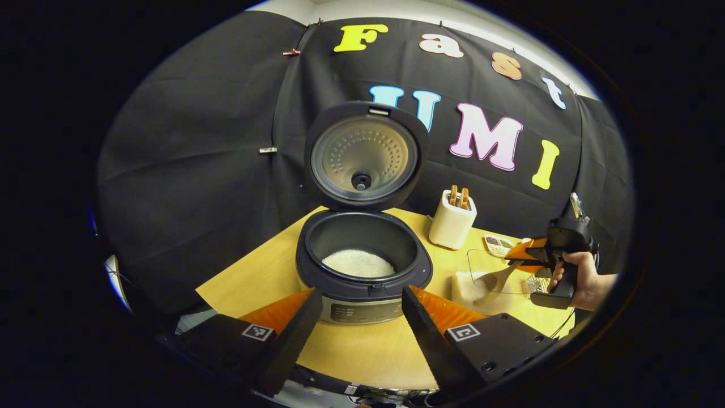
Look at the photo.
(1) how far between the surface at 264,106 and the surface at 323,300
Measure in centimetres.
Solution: 96.9
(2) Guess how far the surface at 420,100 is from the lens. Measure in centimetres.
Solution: 64.6
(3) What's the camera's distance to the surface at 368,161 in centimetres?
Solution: 33.8
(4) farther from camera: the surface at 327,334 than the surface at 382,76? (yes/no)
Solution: no
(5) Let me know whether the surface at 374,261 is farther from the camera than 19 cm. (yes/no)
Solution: yes
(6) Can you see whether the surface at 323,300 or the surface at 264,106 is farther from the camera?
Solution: surface at 264,106
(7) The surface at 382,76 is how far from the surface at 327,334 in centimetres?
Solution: 104.6
